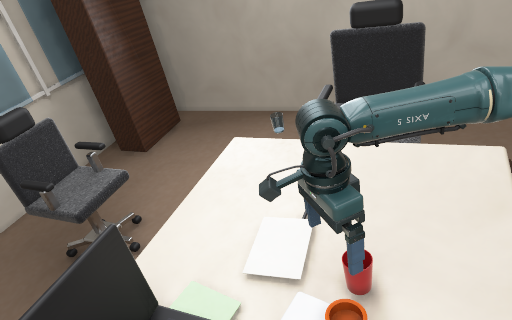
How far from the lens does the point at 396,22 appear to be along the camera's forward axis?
6.099ft

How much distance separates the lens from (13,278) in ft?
7.542

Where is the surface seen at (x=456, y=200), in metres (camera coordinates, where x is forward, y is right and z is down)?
(1.083, 0.588, 0.119)

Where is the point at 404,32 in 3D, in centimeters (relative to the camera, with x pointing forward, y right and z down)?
(185.2, 74.4, -63.9)

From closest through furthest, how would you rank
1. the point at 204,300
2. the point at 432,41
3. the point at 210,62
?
the point at 204,300
the point at 432,41
the point at 210,62

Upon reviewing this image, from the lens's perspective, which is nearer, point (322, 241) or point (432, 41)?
point (322, 241)

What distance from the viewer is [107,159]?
11.129 ft

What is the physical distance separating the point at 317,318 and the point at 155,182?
2340 millimetres

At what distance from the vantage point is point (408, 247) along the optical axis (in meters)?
0.977

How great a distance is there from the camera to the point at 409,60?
1.919 metres

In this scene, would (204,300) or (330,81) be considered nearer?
(204,300)

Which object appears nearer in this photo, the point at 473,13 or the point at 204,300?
the point at 204,300

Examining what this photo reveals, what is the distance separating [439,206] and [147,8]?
321.7 cm

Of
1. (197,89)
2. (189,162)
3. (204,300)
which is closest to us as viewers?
(204,300)

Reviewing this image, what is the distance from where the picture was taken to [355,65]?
80.37 inches

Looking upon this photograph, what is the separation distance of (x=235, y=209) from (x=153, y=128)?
2373 mm

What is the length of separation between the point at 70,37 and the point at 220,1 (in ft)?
4.056

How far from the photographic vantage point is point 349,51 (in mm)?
2010

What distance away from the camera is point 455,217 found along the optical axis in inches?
40.57

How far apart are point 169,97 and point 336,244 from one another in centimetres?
289.5

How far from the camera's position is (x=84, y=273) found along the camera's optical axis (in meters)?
0.737

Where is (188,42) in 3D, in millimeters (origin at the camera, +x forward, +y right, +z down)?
(3479, -636, -1106)

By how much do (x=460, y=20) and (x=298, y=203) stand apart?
2145 mm
